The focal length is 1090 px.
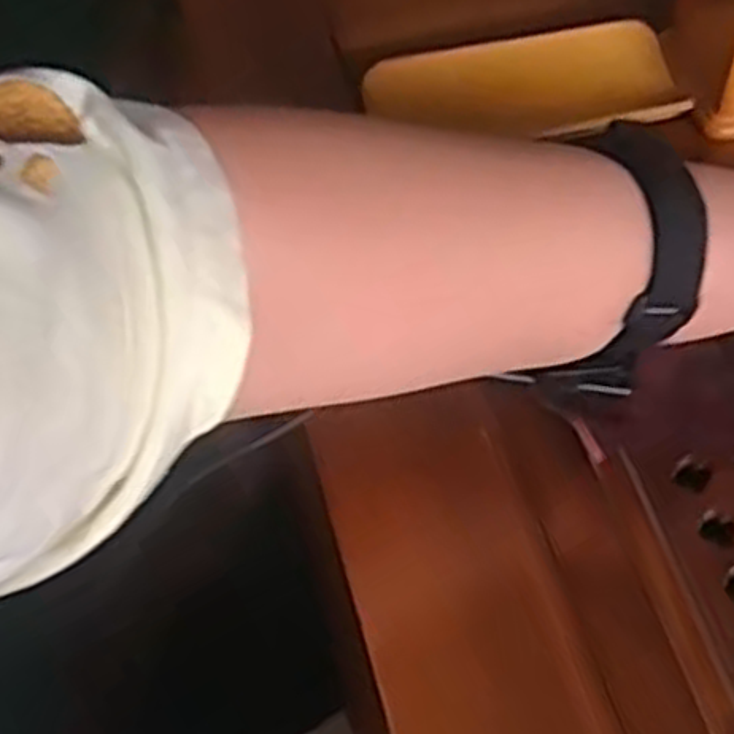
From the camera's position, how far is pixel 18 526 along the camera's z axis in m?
0.254

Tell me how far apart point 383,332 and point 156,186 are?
9.2 centimetres

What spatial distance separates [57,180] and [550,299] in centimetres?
15.5

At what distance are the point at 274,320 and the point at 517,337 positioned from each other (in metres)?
0.085

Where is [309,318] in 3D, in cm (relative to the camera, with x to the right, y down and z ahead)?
(-1.6, -1.3, 32.0)

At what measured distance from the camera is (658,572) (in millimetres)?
427

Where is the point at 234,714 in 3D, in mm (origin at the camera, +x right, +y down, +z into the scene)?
(-73, 193, 599)

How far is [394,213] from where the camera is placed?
0.312 meters

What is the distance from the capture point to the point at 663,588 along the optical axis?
42.2cm

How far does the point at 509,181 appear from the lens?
323mm

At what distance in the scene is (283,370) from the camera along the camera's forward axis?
1.080 feet

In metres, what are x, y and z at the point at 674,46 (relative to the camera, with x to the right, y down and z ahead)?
(0.154, -0.159, 0.546)

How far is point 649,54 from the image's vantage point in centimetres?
53.6

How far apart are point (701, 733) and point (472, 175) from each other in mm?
221

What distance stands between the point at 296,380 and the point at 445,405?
11.4cm

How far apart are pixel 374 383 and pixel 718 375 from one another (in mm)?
197

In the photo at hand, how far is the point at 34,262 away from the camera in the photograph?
238 mm

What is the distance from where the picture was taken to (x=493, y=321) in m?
0.343
